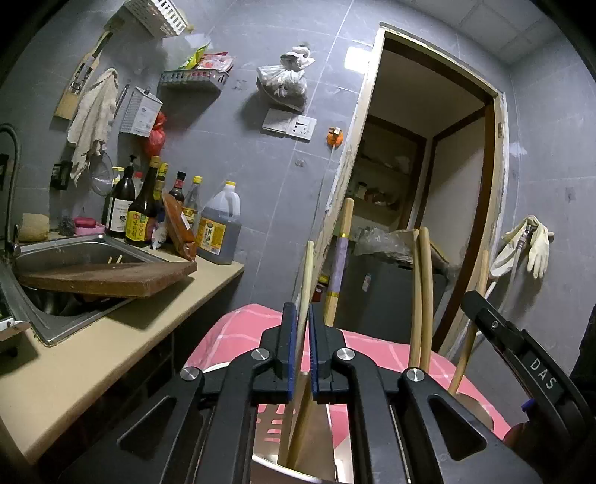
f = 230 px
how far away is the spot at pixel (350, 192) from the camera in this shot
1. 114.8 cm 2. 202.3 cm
2. 202.3 cm
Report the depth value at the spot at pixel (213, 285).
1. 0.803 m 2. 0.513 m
2. 0.513 m
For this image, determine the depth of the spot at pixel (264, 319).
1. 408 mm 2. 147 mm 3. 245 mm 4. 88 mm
1. 408 mm
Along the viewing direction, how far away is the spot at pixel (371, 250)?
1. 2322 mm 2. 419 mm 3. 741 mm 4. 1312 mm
4. 1312 mm
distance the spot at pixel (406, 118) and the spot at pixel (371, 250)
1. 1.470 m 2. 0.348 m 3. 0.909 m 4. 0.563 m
1. 1.470 m
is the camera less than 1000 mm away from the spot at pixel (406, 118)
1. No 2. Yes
1. No
